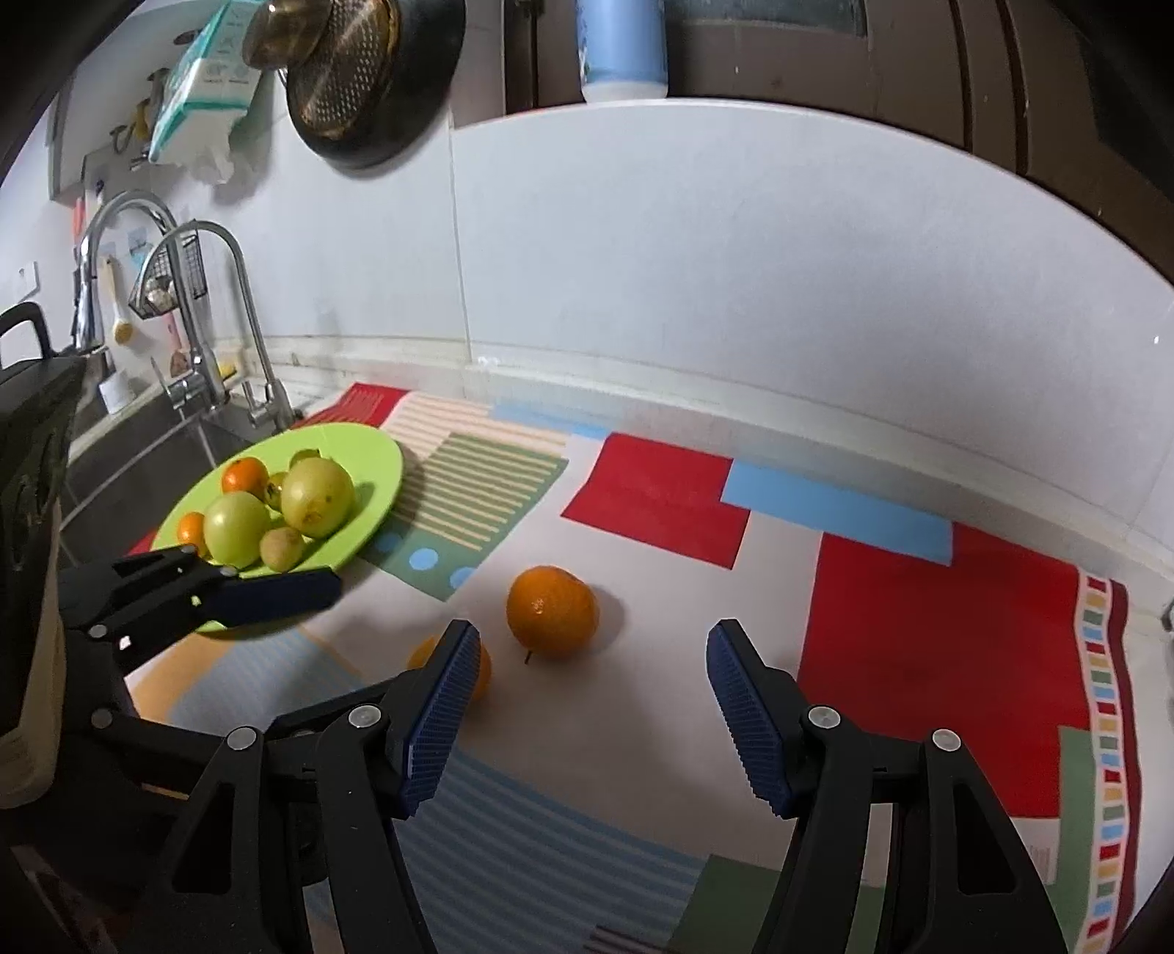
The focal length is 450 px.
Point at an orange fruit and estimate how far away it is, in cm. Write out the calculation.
Position in the image: (552, 610)
Endpoints: (511, 586), (590, 639)
Span in pixels = √((590 - 511)² + (639 - 586)²) = 95 px
Real span ≈ 3.9 cm
Distance from the camera = focal length × real span / span in pixels = 450 × 3.9 / 95 = 18.5 cm
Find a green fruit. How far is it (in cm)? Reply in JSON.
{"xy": [315, 488], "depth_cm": 22.3}
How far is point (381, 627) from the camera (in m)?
0.201
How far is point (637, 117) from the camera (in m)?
0.195
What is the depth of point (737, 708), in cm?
9.1
